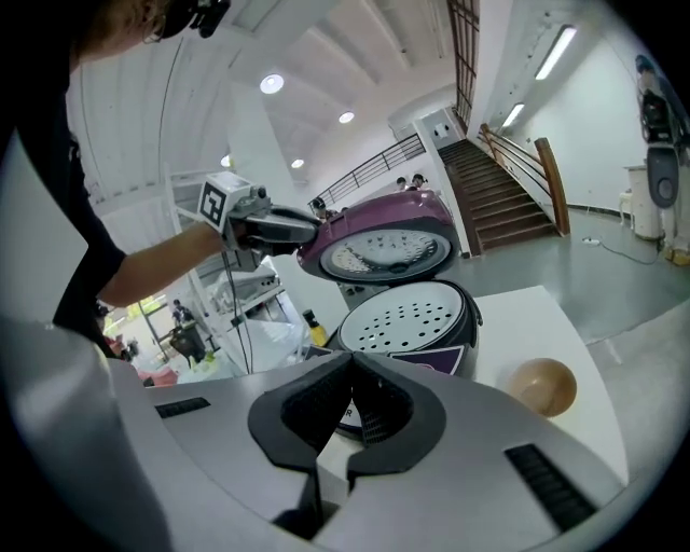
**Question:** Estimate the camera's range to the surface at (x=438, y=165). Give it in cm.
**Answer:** 181.2

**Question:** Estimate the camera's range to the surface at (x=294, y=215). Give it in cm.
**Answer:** 25.3

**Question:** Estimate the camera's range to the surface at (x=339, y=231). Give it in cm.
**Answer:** 21.0

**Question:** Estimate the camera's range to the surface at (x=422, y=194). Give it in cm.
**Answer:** 18.2

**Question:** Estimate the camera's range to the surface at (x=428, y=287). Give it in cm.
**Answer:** 34.7

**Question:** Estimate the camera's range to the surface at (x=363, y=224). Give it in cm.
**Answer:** 19.4

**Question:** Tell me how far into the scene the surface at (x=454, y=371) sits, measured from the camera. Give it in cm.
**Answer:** 11.8

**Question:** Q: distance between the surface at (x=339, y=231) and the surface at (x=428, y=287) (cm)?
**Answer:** 24.8

